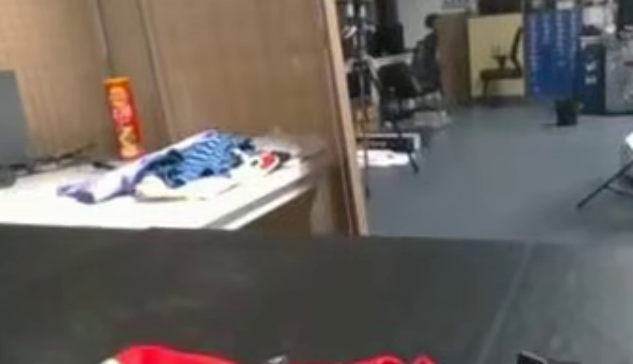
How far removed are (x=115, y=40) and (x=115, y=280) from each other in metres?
1.52

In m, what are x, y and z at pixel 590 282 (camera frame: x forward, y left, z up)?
(0.562, -0.262, -0.095)

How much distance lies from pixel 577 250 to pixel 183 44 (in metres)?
1.36

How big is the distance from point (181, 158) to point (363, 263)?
2.018ft

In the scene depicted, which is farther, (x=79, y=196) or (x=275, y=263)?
(x=79, y=196)

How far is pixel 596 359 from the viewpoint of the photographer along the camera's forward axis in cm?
43.9

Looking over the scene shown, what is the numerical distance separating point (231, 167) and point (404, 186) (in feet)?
10.55

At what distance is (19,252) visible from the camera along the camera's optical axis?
3.061 feet

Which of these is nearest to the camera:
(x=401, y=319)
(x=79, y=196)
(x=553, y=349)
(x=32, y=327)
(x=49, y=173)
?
(x=553, y=349)

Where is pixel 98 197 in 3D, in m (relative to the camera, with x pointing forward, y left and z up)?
(1.195, 0.402, -0.032)

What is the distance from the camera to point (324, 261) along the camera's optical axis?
0.72 m

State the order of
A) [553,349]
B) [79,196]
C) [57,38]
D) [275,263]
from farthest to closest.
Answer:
[57,38], [79,196], [275,263], [553,349]

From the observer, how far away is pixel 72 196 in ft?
4.14

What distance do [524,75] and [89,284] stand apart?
288.14 inches

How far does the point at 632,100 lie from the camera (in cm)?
599.2

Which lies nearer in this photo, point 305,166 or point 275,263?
point 275,263

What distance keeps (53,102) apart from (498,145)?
3964 mm

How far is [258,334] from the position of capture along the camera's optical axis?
0.56 meters

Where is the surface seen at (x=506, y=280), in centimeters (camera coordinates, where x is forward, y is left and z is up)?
(59.6, -18.9, -9.8)

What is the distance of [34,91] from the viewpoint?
2096 mm

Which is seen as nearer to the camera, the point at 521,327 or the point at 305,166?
the point at 521,327

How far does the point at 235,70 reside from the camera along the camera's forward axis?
5.722ft

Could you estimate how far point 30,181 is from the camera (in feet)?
5.05
